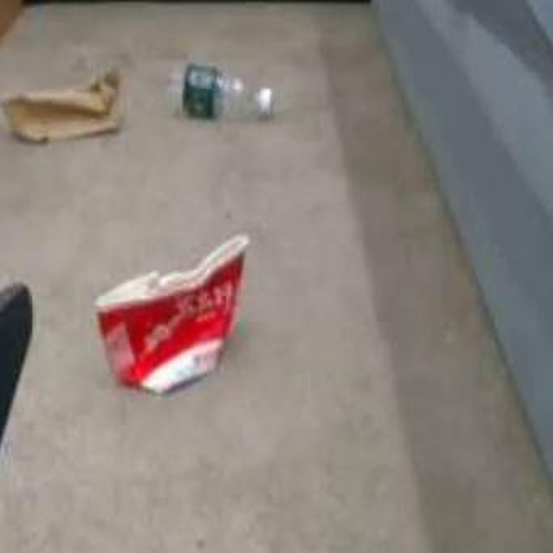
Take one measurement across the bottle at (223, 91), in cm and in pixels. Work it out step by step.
Real span: about 16.4 cm
Endpoints: (172, 91), (272, 91)
Apparent span = 272 - 172 = 100 px
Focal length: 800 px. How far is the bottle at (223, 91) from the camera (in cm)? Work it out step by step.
Distance from the camera = focal length * real span / apparent span = 800 * 16.4 / 100 = 131.2 cm
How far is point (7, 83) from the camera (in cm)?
144.5
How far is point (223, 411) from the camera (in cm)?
74.9
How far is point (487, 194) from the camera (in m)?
0.822
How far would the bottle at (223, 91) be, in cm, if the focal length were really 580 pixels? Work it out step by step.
Distance from the camera = focal length * real span / apparent span = 580 * 16.4 / 100 = 95.1 cm
